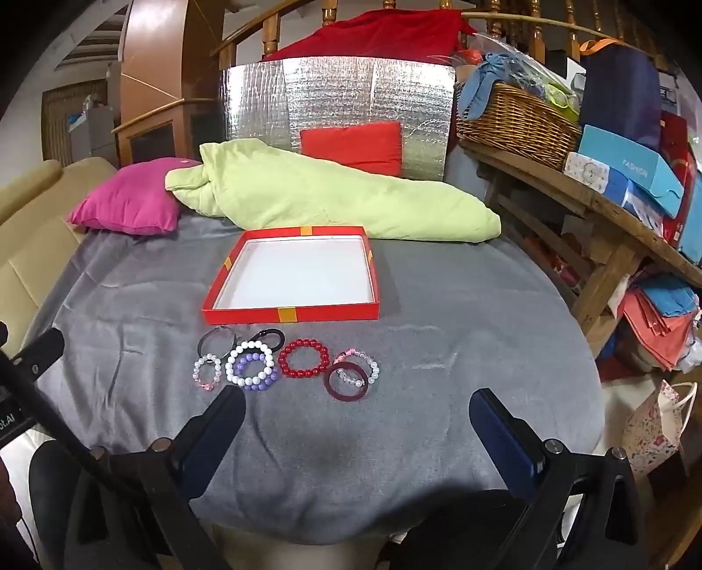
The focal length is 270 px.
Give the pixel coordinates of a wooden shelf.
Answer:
(592, 206)

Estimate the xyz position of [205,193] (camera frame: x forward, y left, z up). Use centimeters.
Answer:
(56.2, 37.9, 29.3)

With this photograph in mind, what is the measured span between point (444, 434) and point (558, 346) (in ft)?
0.925

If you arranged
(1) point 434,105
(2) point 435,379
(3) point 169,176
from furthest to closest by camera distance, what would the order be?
(1) point 434,105
(3) point 169,176
(2) point 435,379

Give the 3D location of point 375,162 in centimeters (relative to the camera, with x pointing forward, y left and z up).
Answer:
(95.3, -7.9, 58.1)

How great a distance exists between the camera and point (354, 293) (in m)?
0.433

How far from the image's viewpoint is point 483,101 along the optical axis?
1.783ft

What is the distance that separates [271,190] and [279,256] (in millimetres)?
179

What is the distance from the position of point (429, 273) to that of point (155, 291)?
1.804 ft

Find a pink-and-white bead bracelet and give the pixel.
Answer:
[206,373]

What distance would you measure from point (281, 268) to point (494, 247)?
51.0 cm

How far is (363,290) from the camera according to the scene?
0.441m

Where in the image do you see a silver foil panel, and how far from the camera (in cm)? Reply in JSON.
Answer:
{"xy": [338, 92], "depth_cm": 84.5}

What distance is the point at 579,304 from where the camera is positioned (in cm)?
54.1

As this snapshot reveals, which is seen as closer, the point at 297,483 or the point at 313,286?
the point at 297,483

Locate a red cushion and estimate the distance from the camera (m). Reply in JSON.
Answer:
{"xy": [352, 147], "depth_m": 0.943}

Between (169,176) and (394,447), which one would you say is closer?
(394,447)

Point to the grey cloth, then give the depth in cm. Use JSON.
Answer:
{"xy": [438, 350], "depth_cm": 35.3}

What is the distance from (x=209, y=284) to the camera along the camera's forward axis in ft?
1.499

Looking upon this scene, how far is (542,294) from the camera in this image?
1.567 ft

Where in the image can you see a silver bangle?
[217, 338]

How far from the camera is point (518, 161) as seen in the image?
0.556 metres

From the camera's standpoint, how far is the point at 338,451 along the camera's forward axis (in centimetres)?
25.6
